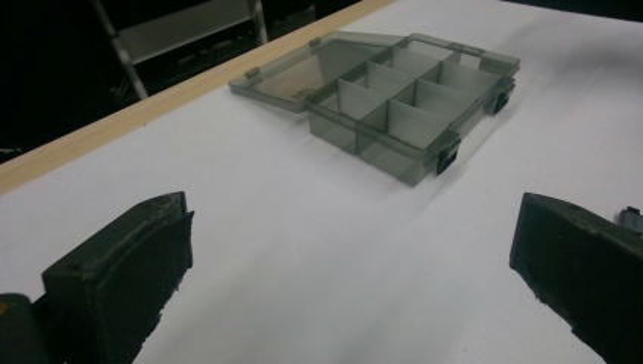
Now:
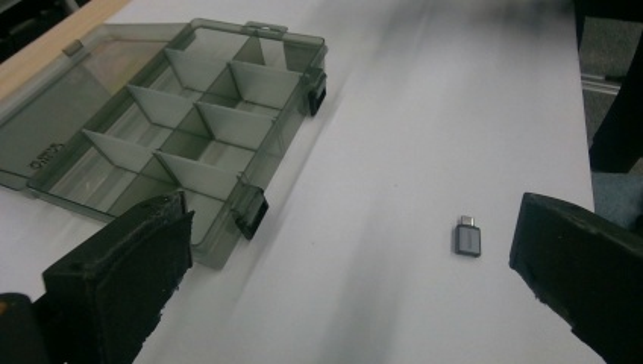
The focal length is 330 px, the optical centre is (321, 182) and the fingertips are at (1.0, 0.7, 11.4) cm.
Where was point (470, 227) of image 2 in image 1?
[637, 214]
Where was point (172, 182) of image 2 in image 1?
[383, 127]
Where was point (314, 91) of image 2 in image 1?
[505, 93]
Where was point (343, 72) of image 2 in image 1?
[522, 92]
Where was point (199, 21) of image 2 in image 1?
[416, 36]
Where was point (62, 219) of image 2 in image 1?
[302, 133]
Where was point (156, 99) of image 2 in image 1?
[386, 73]
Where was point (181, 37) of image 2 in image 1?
[401, 43]
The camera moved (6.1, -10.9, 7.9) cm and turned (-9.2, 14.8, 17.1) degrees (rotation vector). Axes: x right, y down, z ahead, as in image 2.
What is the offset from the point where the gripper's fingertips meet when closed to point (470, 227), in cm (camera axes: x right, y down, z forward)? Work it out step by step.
Same point in image 1: (637, 214)
Lens distortion: small
Without the rotation = (637, 214) rotated by (9.2, -14.8, -17.1) degrees = (497, 92)
Parallax in y = 92 - 227 = -135 px
Pixels from centre = 92 - 182 = -90 px
Depth = (focal length · move down - pixels from centre · move ahead) / parallax = (330 · (-10.9) - (-90) · 7.9) / (-135) = (-3597 - (-711)) / (-135) = -2886 / (-135) = 21.4 cm
Right of the camera = (x - centre x) · depth / focal length = (470 - 321) · 21.4 / 330 = 9.7 cm
Down from the camera = (y - centre y) · depth / focal length = (227 - 182) · 21.4 / 330 = 2.9 cm
From the fingertips = (right, down, depth) - fingertips = (9.7, 2.9, 21.4) - (1.0, 0.7, 11.4) = (8.7, 2.2, 10.0) cm
Between the fingers? no
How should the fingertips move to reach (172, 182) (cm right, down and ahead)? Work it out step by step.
Same point in image 1: (383, 127)
Lens distortion: small
Without the rotation = (383, 127) rotated by (9.2, -14.8, -17.1) degrees = (271, 68)
Parallax in y = 68 - 182 = -114 px
Pixels from centre = 68 - 182 = -114 px
Depth = (focal length · move down - pixels from centre · move ahead) / parallax = (330 · (-10.9) - (-114) · 7.9) / (-114) = (-3597 - (-900.6)) / (-114) = -2696.4 / (-114) = 23.7 cm
Right of the camera = (x - centre x) · depth / focal length = (172 - 321) · 23.7 / 330 = -10.7 cm
Down from the camera = (y - centre y) · depth / focal length = (182 - 182) · 23.7 / 330 = 0.0 cm
From the fingertips = (right, down, depth) - fingertips = (-10.7, 0.0, 23.7) - (1.0, 0.7, 11.4) = (-11.7, -0.7, 12.3) cm
Between the fingers? no
